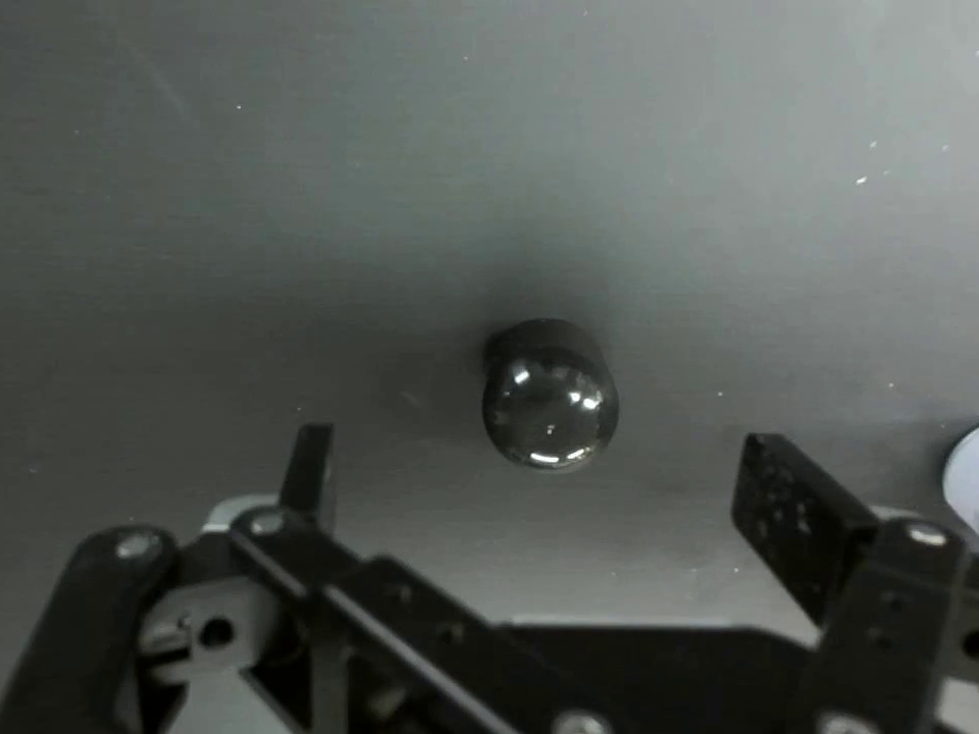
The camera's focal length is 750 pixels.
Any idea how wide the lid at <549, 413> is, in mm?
48 mm or so.
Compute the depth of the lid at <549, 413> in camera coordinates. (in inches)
Estimated at 10.6 in.
